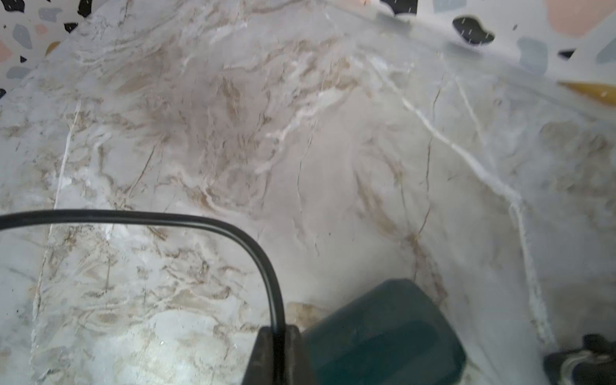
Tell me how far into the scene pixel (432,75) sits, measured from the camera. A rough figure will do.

Depth: 32 cm.

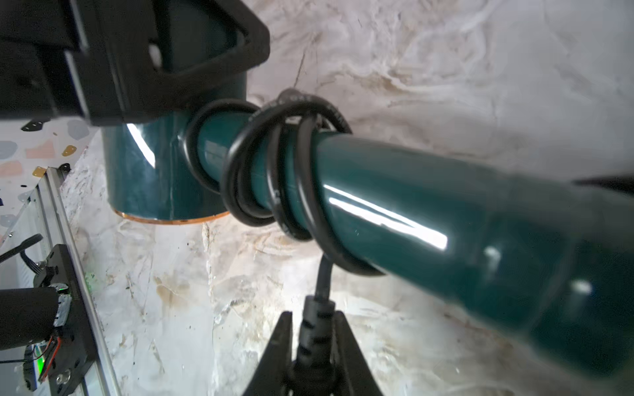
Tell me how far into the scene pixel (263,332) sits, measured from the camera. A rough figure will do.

Depth: 19 cm.

